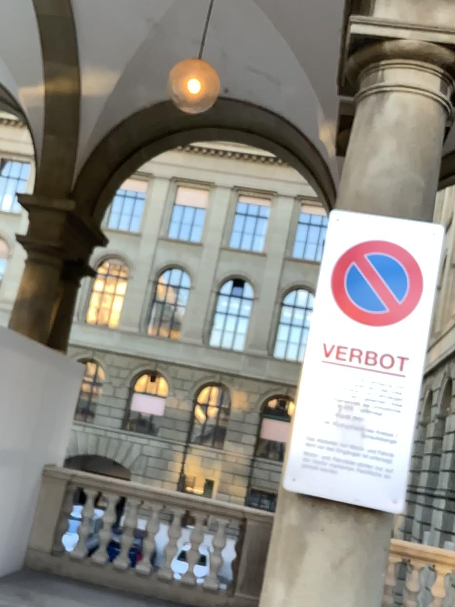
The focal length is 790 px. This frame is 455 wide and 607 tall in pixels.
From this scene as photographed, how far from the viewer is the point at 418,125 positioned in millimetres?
3001

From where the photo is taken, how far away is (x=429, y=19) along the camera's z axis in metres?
2.99

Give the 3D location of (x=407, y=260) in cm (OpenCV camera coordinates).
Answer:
(63, -15, 278)

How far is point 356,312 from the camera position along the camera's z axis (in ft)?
9.02

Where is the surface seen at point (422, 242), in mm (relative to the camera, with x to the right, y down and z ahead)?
(689, -215, 2805)

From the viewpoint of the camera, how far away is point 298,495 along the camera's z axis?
8.85 ft

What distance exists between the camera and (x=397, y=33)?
2.98 m

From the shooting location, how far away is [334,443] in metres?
2.68

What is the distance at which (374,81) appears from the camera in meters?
2.99

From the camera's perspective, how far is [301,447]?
8.89 feet

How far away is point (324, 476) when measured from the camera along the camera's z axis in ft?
8.72
